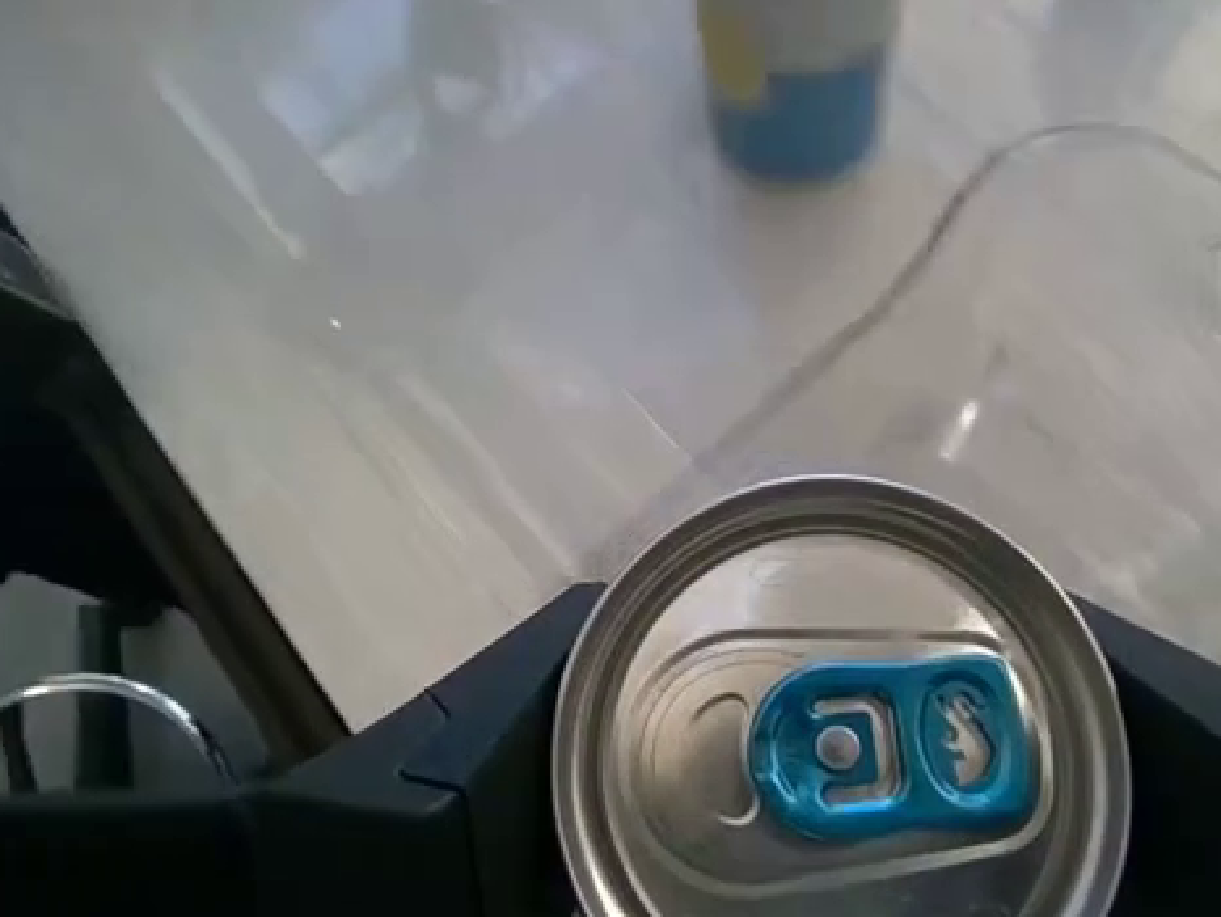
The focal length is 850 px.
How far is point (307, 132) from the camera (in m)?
0.346
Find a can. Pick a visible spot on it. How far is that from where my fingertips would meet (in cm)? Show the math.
Where the fingertips would meet: pixel (812, 619), depth ≈ 10.9 cm
Can: pixel (842, 771), depth ≈ 7.4 cm
Ahead = object depth - fingertip depth = 7.4 - 10.9 = -3.5 cm
Right of the fingertips ≈ -0.1 cm
Down from the fingertips ≈ 0.8 cm
Straight-line distance = √(ahead² + right² + down²) = √((-3.5)² + (-0.1)² + 0.8²) = 3.6 cm
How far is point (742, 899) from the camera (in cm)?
7.2
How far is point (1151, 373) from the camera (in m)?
0.287
